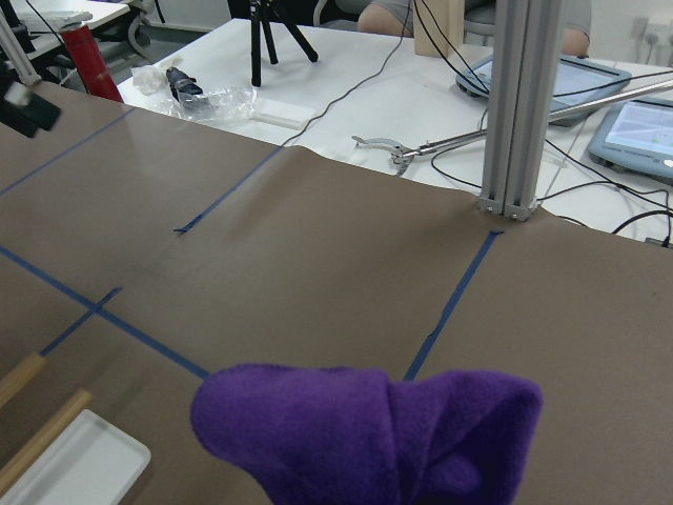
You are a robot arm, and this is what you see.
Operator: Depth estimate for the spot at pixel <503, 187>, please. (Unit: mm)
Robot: 608
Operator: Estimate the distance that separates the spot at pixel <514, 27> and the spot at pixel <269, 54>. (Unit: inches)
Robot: 38.0
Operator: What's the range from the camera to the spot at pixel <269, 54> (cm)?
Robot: 131.7
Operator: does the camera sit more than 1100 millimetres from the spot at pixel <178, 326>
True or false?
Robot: false
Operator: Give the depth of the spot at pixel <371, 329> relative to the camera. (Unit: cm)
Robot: 54.6
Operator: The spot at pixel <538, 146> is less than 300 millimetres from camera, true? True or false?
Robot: false
